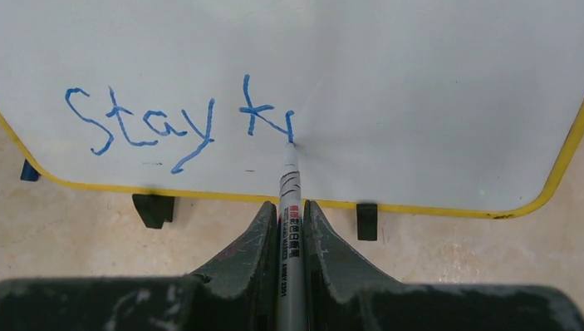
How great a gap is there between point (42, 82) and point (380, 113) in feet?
0.67

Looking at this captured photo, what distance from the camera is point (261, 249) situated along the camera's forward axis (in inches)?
3.59

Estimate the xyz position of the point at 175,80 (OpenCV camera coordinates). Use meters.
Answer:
(-0.065, -0.048, 0.201)

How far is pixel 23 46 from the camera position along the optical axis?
20.7 cm

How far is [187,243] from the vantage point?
27.9 centimetres

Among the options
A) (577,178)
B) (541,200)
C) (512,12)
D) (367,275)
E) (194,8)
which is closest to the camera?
(367,275)

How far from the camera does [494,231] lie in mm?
241

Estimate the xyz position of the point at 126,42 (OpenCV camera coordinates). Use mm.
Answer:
(-88, -65, 192)

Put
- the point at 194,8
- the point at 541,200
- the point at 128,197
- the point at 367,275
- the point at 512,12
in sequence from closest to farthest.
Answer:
1. the point at 367,275
2. the point at 512,12
3. the point at 194,8
4. the point at 541,200
5. the point at 128,197

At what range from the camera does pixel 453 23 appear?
0.15m

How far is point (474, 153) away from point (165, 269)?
0.755ft

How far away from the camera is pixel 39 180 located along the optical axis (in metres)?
0.32

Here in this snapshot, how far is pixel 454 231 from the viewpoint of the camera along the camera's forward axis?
9.69 inches

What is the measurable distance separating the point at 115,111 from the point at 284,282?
0.18 m

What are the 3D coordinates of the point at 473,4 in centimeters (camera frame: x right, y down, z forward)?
(7.4, -6.6, 14.2)

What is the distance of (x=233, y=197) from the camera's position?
0.838 ft

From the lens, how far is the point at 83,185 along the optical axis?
28.3cm

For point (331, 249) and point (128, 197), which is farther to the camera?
point (128, 197)

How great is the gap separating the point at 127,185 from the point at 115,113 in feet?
0.22

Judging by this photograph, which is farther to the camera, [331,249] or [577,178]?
[577,178]

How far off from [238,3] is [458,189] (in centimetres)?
15.6

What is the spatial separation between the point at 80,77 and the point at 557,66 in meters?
0.25

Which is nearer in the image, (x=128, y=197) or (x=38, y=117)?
(x=38, y=117)
